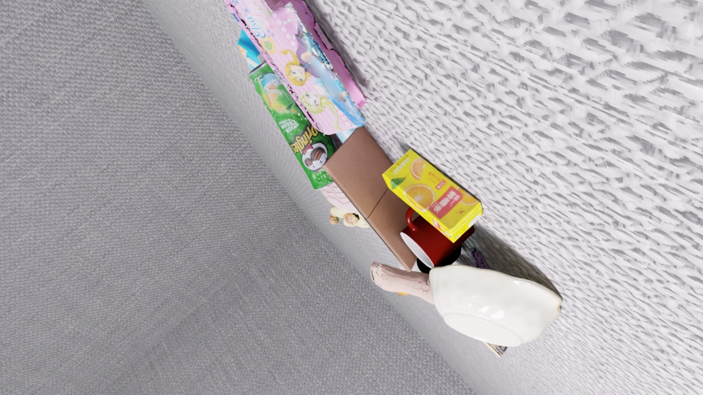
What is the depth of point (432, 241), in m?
0.706
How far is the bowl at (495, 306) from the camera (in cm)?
72.0
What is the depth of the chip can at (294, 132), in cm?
83.3
